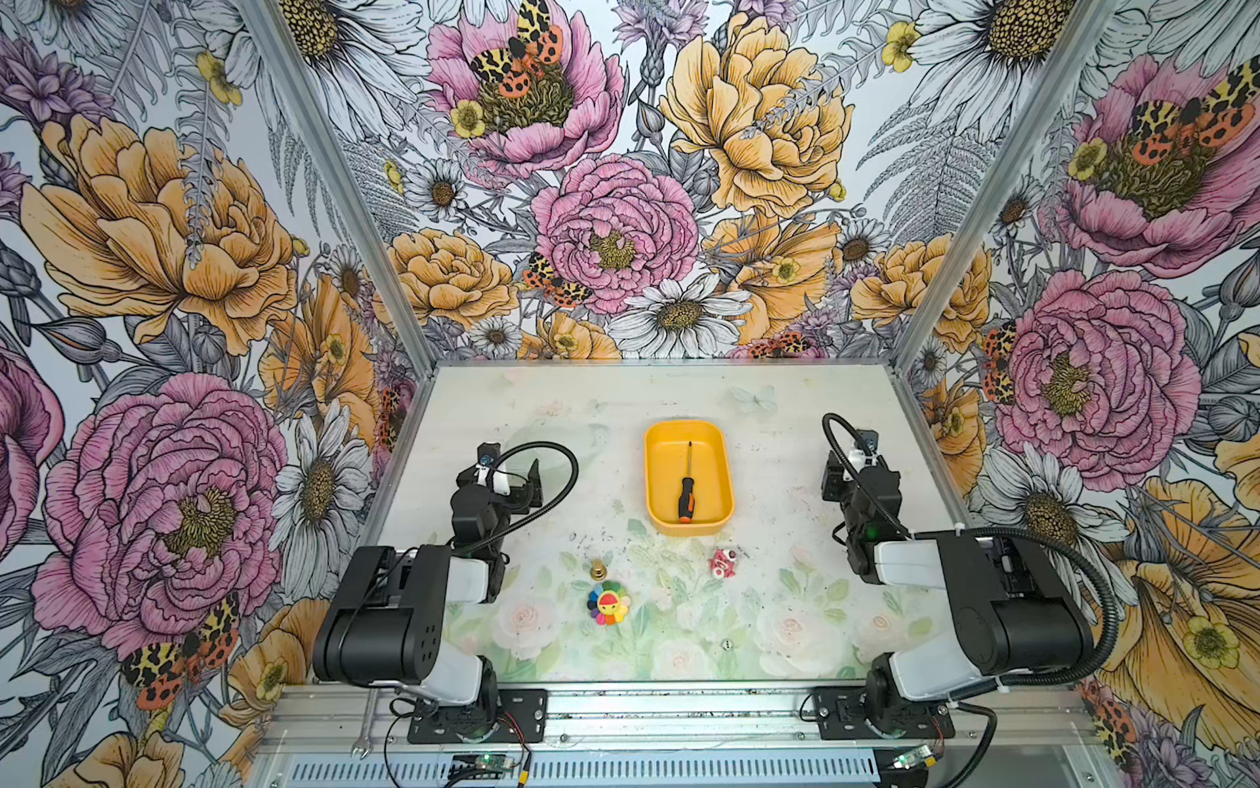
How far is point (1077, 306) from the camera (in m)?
0.78
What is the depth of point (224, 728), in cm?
67.5
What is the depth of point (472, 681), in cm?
63.6
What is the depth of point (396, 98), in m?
0.82
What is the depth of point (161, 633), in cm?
58.4
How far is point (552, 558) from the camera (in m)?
0.92
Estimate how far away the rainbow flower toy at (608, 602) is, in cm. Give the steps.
Physical size ~ 7.7 cm
Opposite edges: (608, 578), (608, 626)
Apparent size = 626 - 578 = 48 px
Focal length ~ 500 px
Depth = focal length * physical size / apparent size = 500 * 7.7 / 48 = 80.2 cm
